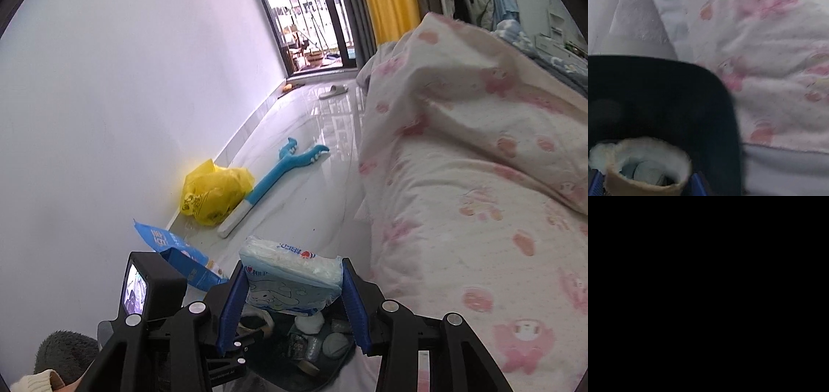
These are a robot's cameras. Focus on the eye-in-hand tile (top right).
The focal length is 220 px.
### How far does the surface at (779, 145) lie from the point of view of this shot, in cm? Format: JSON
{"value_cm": 21}

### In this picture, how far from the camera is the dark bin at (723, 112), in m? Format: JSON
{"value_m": 0.28}

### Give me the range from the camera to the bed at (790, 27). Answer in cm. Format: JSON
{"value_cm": 21}

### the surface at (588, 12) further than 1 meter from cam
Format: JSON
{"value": false}

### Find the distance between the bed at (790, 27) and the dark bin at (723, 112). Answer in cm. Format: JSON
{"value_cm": 14}

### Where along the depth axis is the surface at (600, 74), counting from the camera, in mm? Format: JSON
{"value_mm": 248}

